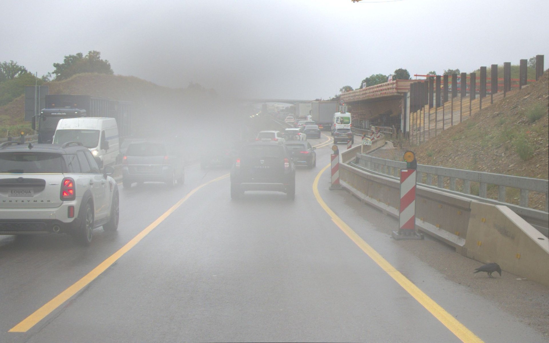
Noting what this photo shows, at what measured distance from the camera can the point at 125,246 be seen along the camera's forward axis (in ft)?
47.7

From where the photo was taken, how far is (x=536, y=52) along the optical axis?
16.2 m

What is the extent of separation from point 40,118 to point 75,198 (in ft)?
4.12

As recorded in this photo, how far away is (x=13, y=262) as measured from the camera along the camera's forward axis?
13.8 m

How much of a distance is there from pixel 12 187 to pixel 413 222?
668cm

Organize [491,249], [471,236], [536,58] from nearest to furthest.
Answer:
[491,249] < [471,236] < [536,58]

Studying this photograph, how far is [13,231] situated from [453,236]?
719 centimetres

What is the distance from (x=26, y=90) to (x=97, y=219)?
2106 mm

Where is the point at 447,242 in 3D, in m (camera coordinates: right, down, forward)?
(2.94, 1.25, 16.45)

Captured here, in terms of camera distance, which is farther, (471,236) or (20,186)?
(471,236)

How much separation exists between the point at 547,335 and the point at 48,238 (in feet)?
26.0

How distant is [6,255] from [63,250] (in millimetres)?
789

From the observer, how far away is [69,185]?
14.0m

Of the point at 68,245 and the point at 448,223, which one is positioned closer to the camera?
the point at 68,245

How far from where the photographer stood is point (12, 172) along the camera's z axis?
45.6 feet

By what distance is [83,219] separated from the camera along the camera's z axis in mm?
14041

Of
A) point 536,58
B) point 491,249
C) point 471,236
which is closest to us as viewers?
point 491,249

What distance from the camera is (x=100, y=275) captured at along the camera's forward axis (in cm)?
1190

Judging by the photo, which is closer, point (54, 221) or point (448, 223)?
point (54, 221)

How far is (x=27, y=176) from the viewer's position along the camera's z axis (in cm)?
1410

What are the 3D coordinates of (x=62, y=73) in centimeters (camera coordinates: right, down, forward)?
(-300, -133, 1394)

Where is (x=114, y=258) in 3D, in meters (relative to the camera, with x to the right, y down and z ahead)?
(-2.24, 1.28, 13.87)

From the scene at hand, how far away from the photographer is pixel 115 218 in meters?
14.1
